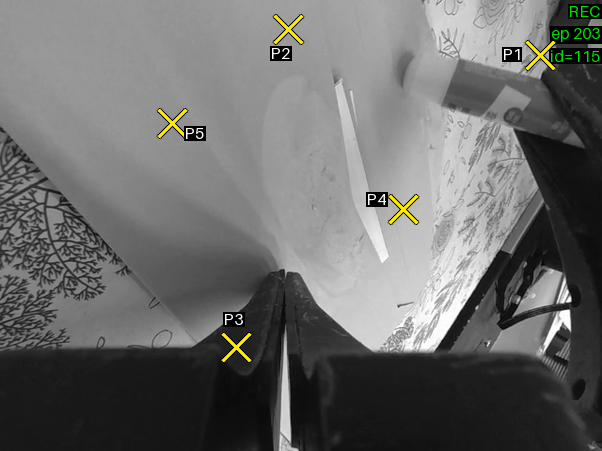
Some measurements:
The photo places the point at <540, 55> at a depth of 0.284 m.
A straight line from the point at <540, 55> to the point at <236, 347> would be 0.307 m long.
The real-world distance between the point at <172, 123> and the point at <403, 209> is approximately 0.139 m.
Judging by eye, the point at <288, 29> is 0.120 m from the camera.
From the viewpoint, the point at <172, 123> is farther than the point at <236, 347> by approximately 0.025 m.
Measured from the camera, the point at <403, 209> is 0.211 m away.
